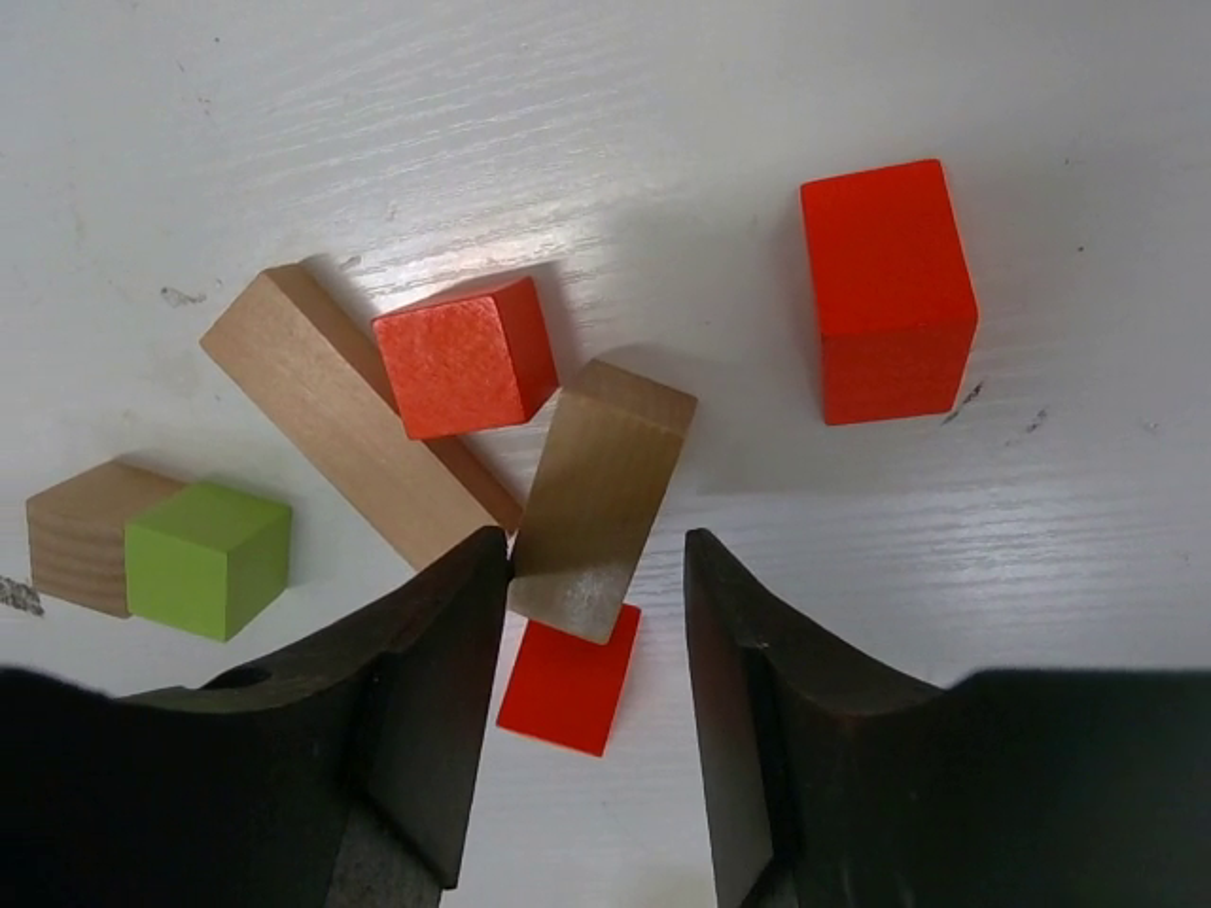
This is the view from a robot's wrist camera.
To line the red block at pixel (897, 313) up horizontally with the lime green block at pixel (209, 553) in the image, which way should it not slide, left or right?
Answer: Right
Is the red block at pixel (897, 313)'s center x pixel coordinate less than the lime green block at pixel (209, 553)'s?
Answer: No
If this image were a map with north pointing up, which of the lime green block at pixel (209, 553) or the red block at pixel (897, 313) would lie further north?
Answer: The red block
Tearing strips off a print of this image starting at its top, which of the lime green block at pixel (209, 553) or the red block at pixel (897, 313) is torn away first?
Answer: The red block
